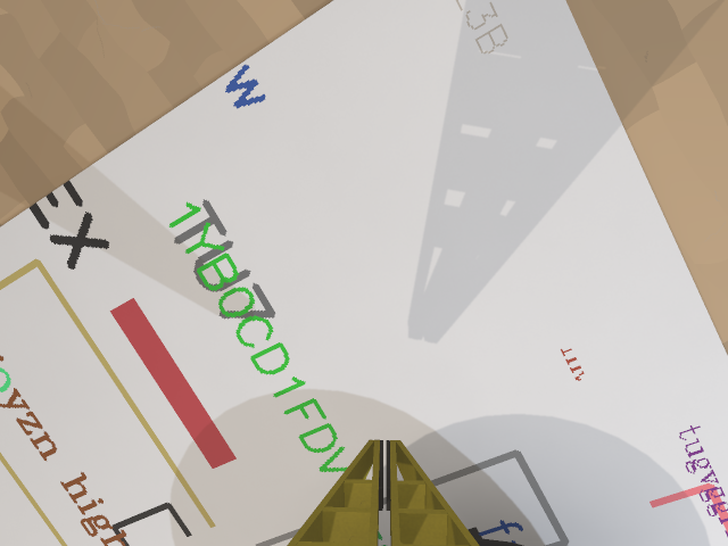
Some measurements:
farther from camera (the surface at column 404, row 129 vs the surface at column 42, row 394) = The surface at column 42, row 394
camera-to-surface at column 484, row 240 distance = 17.7 centimetres
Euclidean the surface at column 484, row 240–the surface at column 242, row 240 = 8.3 centimetres
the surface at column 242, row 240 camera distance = 19.1 centimetres
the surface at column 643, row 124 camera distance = 16.0 centimetres
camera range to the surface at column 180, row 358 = 20.9 centimetres
